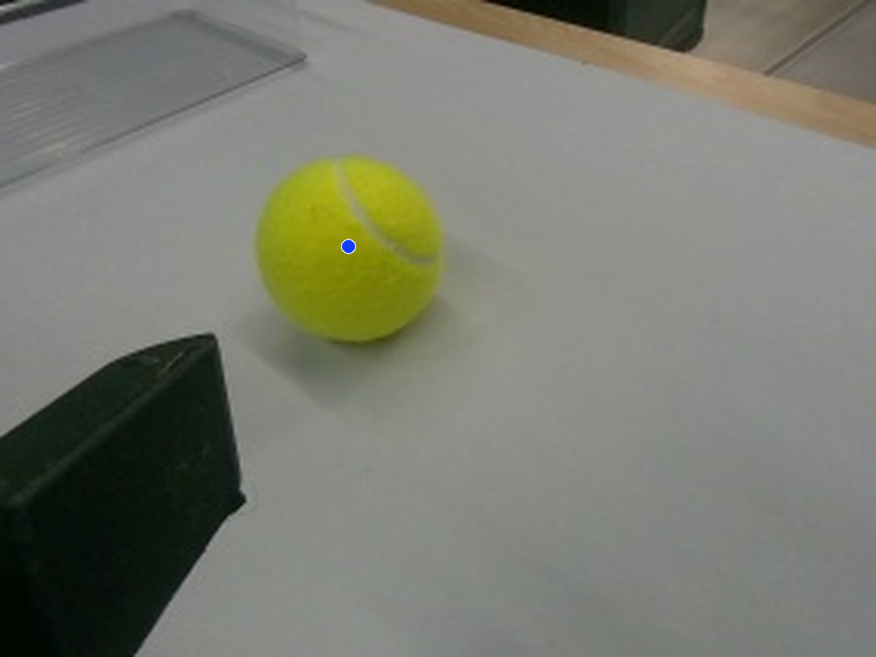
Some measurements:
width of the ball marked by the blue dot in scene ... 2.5 inches
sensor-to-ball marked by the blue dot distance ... 8.6 inches
